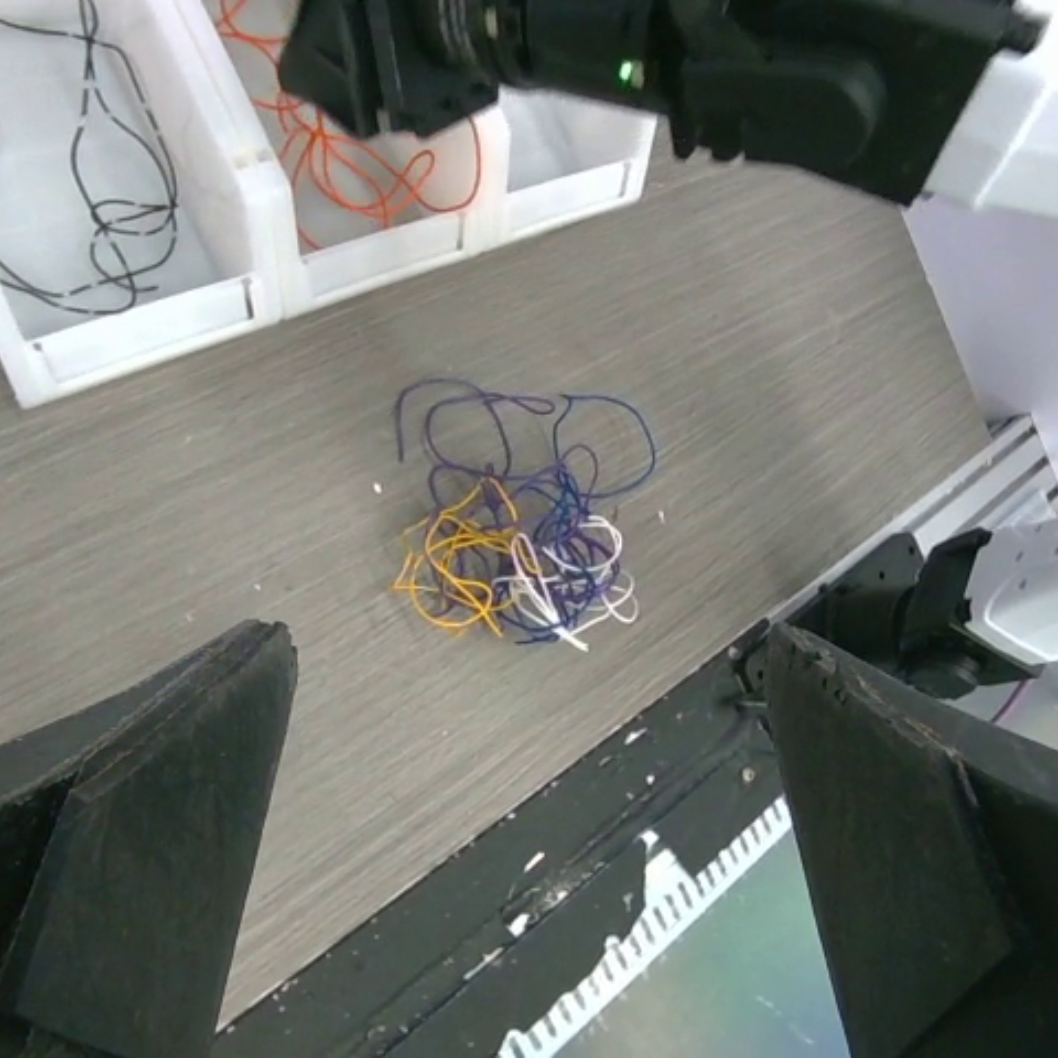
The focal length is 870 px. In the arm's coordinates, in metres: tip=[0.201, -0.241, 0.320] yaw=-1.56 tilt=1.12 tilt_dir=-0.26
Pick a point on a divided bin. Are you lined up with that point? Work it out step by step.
Divided bin: at (195, 230)
Going straight down, the gripper lands at: (221, 667)
Offset right in the image ≈ -0.029 m
Offset up in the image ≈ 0.212 m
Image right, in the arm's axes = (cos(yaw), sin(yaw)) = (cos(-1.56), sin(-1.56)) = (0.011, -1.000)
Image up, in the arm's axes = (-sin(yaw), cos(yaw)) = (1.000, 0.011)
Move = offset right × image right + offset up × image up = -0.029 × (0.011, -1.000) + 0.212 × (1.000, 0.011) = (0.212, 0.031) m
Target = tip + move = (0.201, -0.241) + (0.212, 0.031) = (0.413, -0.210) m
Length of the move = √(0.212² + 0.031²) = 0.214 m
Lined up (within 0.02 m)? 0.214 ≥ 0.02, so no
